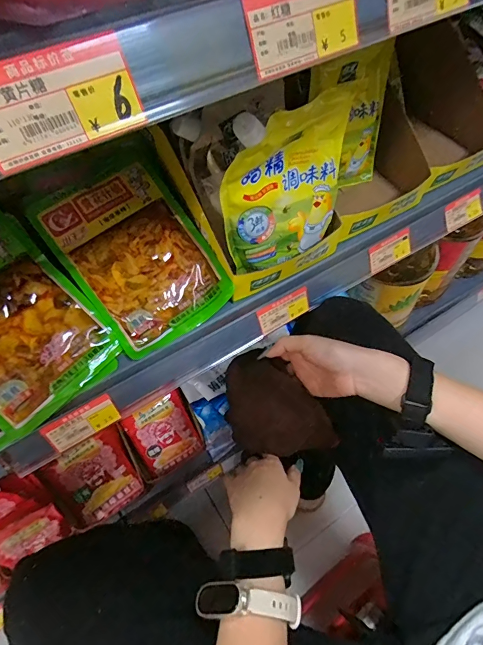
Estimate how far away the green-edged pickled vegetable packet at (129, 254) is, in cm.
41.5
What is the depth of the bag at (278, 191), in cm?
37.7
